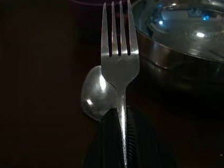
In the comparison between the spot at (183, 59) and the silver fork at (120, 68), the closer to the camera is the silver fork at (120, 68).
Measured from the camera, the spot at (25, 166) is 163 mm away.
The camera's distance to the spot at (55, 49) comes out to 299 mm.
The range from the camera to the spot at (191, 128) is 201 mm.
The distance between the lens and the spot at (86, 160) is 79 mm.
